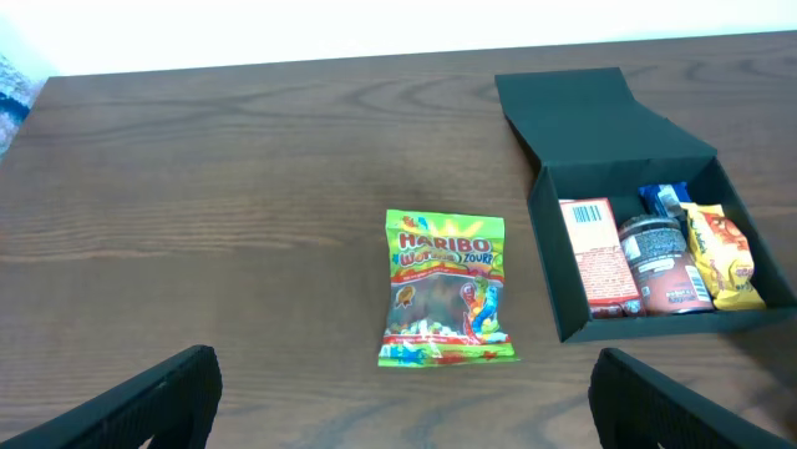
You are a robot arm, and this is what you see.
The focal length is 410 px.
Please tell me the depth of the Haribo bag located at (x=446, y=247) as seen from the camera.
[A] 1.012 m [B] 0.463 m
B
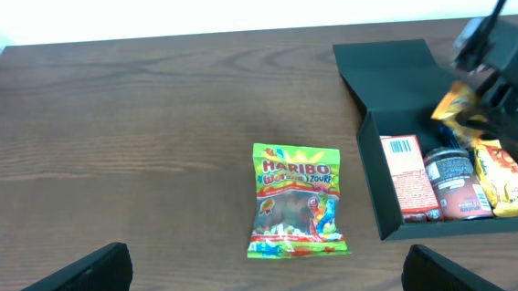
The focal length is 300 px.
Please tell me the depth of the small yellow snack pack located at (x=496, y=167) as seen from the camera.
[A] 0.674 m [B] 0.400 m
B
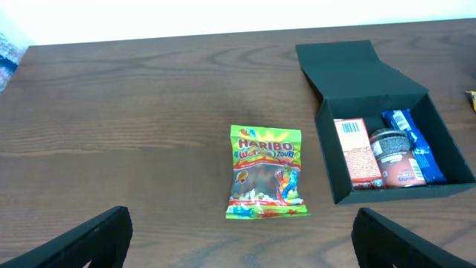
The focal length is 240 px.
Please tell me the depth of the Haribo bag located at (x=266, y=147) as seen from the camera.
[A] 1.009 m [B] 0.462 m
B
